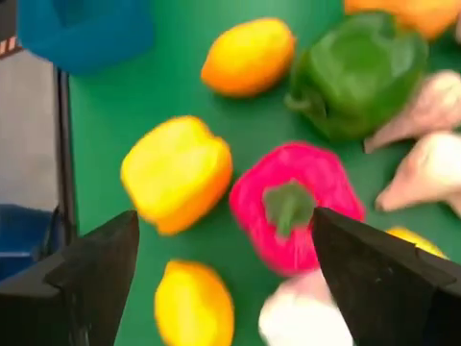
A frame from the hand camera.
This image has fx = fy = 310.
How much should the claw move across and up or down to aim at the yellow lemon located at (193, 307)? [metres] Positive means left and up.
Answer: [0.009, -0.097]
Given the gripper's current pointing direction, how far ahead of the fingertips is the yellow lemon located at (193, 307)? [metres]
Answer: 0.063
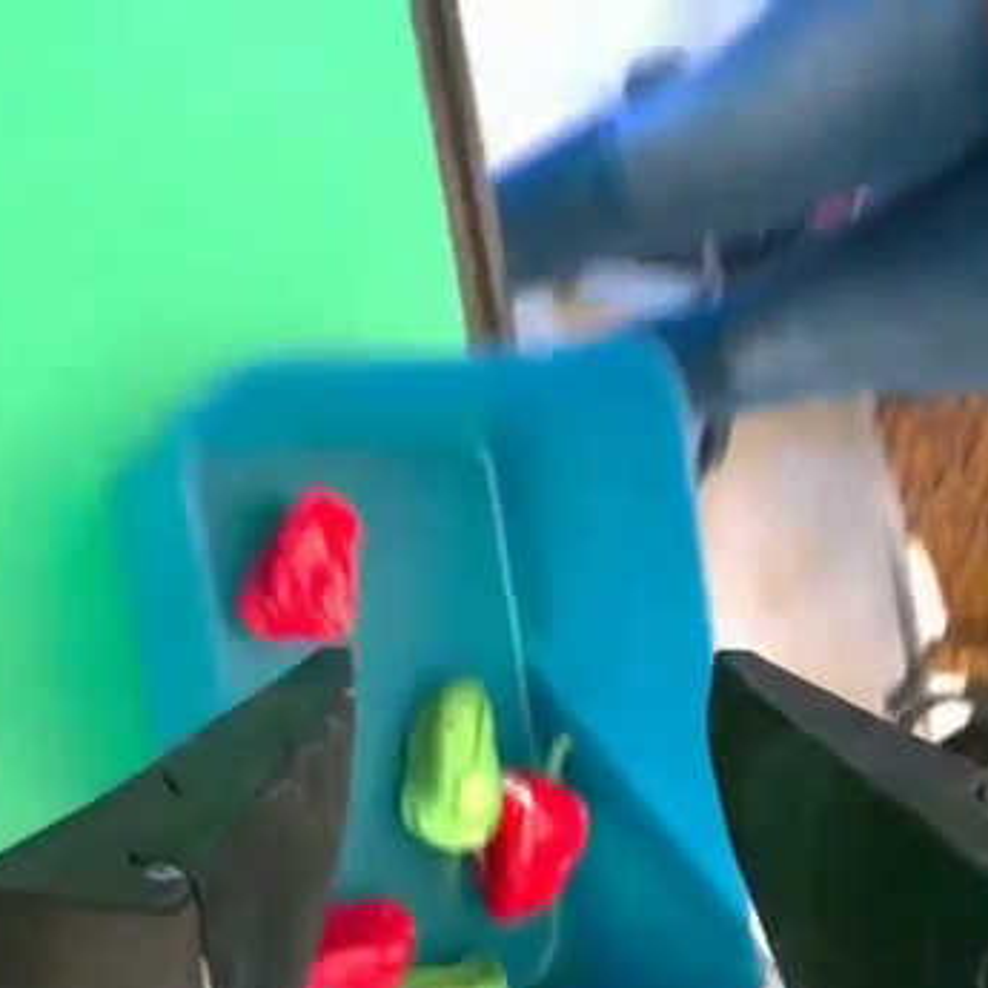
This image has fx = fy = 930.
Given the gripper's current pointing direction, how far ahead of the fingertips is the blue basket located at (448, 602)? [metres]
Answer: 0.140
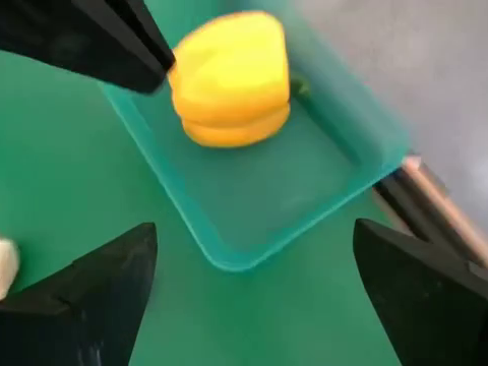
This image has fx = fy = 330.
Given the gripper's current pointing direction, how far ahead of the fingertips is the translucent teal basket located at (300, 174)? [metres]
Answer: 0.141
